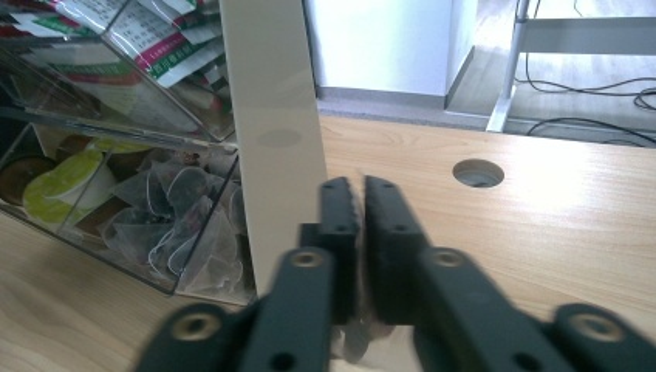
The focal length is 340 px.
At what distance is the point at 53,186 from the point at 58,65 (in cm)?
13.6

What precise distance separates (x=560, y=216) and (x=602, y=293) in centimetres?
7.7

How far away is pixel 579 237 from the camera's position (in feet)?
0.889

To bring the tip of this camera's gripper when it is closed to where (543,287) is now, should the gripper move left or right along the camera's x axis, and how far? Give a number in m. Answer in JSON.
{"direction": "right", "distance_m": 0.148}

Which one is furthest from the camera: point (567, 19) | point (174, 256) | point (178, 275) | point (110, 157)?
point (567, 19)

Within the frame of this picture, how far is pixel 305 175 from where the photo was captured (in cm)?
27.8

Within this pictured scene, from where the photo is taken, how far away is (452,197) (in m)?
0.327

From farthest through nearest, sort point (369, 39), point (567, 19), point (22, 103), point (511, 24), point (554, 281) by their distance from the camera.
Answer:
1. point (511, 24)
2. point (369, 39)
3. point (567, 19)
4. point (22, 103)
5. point (554, 281)

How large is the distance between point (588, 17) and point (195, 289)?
1.796 m

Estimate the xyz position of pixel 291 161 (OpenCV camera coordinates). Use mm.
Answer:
(-27, -18, 255)

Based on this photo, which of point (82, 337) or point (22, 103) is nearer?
point (82, 337)

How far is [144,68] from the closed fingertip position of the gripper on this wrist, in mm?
124

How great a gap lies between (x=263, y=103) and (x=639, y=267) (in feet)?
0.960

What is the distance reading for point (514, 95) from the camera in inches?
69.27

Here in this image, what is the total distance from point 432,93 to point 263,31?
1739mm

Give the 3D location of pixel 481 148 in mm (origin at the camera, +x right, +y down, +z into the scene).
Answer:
(177, -43, 384)

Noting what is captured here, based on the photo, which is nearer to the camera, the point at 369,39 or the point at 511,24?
the point at 369,39

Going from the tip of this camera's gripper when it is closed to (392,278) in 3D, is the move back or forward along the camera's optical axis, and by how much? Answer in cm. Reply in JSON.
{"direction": "back", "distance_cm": 3.5}

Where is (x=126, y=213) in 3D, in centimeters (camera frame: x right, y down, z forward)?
(-16.8, 2.3, 28.0)

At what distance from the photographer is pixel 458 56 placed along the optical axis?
1876mm

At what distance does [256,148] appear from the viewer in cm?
21.5

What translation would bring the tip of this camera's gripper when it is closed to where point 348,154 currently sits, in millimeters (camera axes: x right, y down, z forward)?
(17, -45, 298)

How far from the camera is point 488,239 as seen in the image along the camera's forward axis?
282 millimetres

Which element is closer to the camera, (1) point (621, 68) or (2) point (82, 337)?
(2) point (82, 337)

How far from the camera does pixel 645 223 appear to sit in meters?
0.273

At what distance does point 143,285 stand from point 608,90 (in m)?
2.177

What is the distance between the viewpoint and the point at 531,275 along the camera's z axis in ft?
0.823
